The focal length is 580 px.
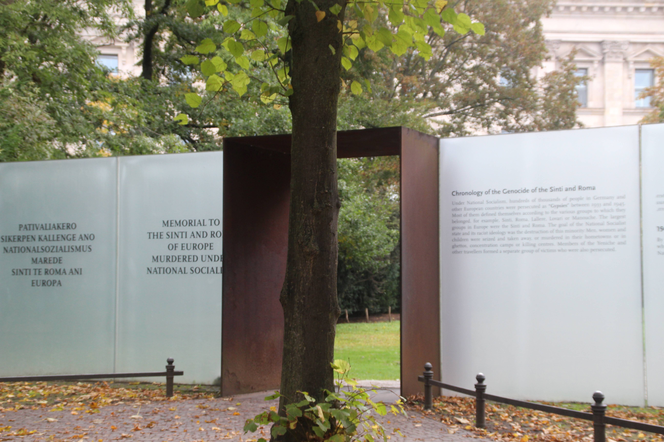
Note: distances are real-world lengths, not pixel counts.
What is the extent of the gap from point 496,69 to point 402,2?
18780 millimetres

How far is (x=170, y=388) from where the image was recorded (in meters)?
7.77

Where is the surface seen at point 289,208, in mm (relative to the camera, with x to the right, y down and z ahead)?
(-472, -134, 6449)

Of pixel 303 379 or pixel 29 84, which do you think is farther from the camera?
pixel 29 84

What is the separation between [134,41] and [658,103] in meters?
19.7

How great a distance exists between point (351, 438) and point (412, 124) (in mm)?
14212

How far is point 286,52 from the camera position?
507 centimetres

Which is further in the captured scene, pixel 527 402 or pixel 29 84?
pixel 29 84

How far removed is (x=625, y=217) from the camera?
7.21m

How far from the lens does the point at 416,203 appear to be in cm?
751

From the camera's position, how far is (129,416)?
6.62 meters

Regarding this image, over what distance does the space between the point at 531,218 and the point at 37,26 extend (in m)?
10.3

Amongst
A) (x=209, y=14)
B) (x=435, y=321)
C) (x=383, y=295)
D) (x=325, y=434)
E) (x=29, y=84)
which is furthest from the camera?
(x=383, y=295)

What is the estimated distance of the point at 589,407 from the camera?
7.02m

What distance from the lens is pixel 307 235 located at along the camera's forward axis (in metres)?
4.36

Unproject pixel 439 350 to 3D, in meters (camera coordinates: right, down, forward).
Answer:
(1.42, 1.71, 7.70)

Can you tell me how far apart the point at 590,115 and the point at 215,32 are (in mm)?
25588

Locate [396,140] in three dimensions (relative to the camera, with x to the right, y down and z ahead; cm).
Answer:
(84, -104, 755)

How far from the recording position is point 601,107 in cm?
3378

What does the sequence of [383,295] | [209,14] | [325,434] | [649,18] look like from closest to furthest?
[325,434]
[209,14]
[383,295]
[649,18]

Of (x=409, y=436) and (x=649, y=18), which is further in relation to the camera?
(x=649, y=18)

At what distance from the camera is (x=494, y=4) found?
21.1 meters

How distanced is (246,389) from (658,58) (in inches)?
996
